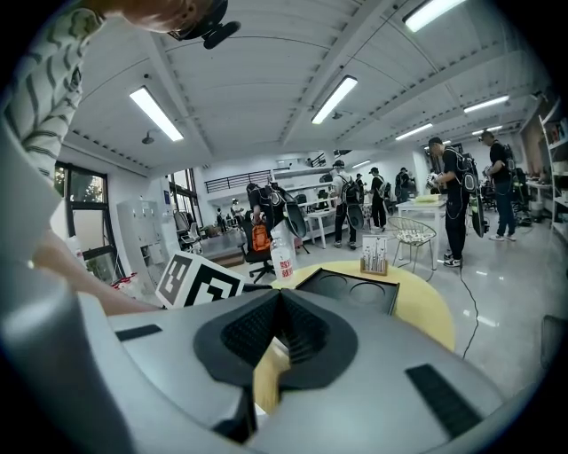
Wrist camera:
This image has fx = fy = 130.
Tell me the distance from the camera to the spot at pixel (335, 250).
2.5 meters.
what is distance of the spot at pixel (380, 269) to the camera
0.4 meters.
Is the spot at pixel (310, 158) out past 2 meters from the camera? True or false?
True.
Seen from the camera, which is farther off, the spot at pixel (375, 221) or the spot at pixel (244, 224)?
The spot at pixel (375, 221).
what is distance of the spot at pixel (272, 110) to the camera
2.1 meters.
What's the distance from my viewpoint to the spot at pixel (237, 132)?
2.6 meters.
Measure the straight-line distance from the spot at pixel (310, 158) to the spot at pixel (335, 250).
4.1 meters.
